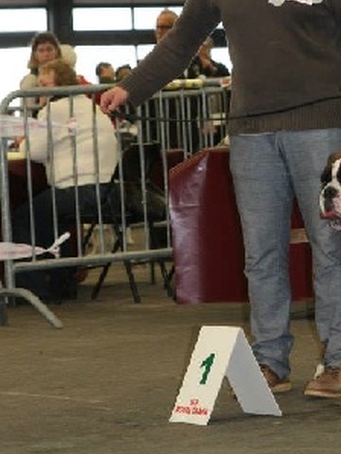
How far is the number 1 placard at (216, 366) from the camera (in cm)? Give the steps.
Edges: (170, 414), (282, 413)
Actual span ≈ 32.6 cm
Span in the image = √((282 - 170)² + (414 - 413)²) = 112 px
Focal length ≈ 2750 px
Distance = focal length · actual span / span in the image = 2750 · 32.6 / 112 = 800.4 cm
